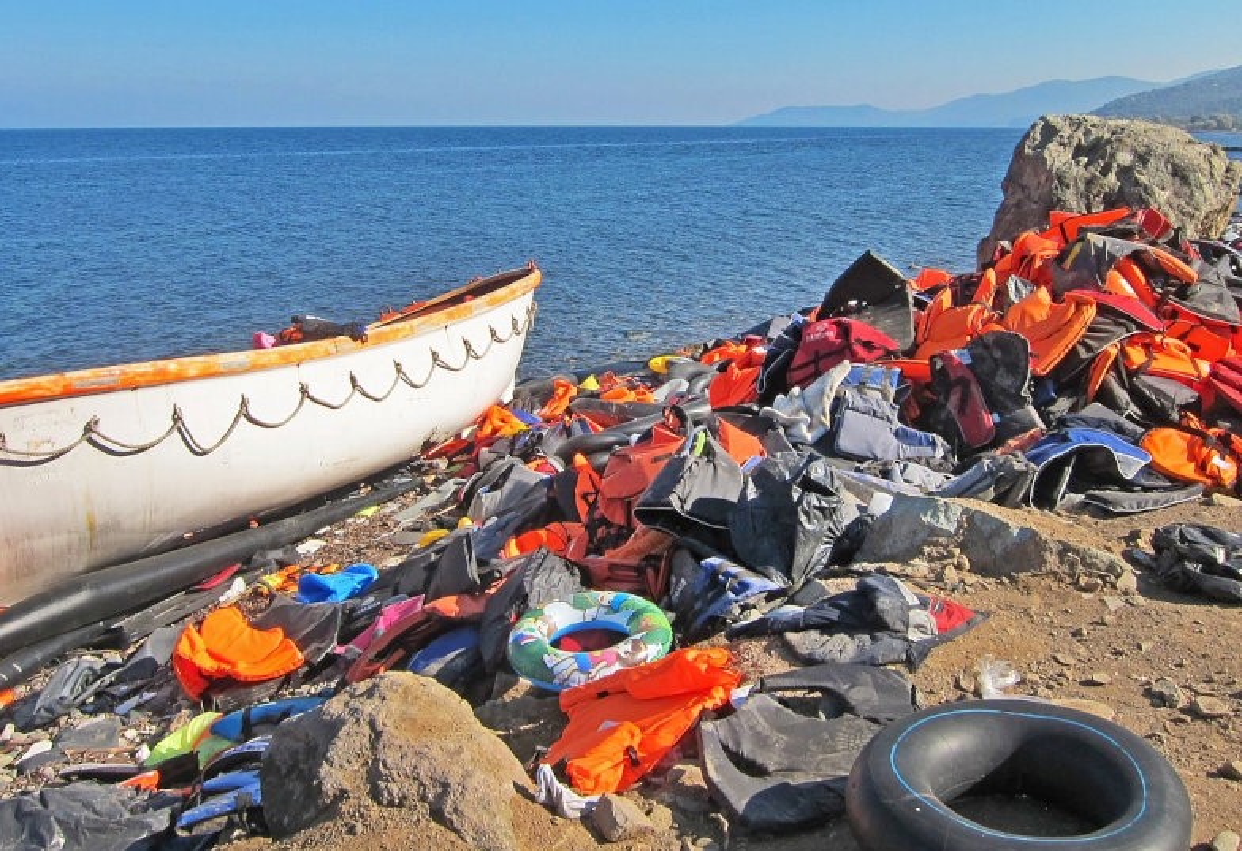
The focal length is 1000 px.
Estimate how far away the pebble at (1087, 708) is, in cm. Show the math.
Edge pixels: (1050, 699), (1114, 718)
Real span: about 24.5 cm
Span in pixels = sqrt((1114 - 1050)^2 + (718 - 699)^2) = 67 px
Depth = focal length * real span / span in pixels = 1000 * 24.5 / 67 = 365.7 cm
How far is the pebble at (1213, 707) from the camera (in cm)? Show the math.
Edge pixels: (1188, 705), (1232, 711)
Real span: about 16.0 cm
Span in pixels = sqrt((1232 - 1188)^2 + (711 - 705)^2) = 44 px
Depth = focal length * real span / span in pixels = 1000 * 16.0 / 44 = 363.6 cm
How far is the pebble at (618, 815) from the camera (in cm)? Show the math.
Edge pixels: (589, 821), (651, 821)
Real span: about 19.9 cm
Span in pixels = 651 - 589 = 62 px
Depth = focal length * real span / span in pixels = 1000 * 19.9 / 62 = 321.0 cm
